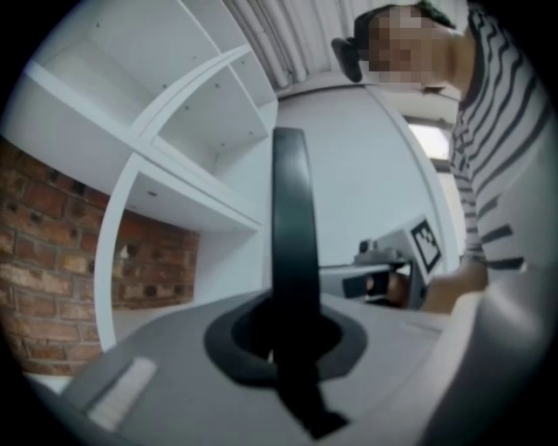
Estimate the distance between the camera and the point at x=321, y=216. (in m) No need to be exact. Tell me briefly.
About 0.60 m.

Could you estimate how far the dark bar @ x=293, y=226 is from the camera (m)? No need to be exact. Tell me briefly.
0.07 m from the camera.

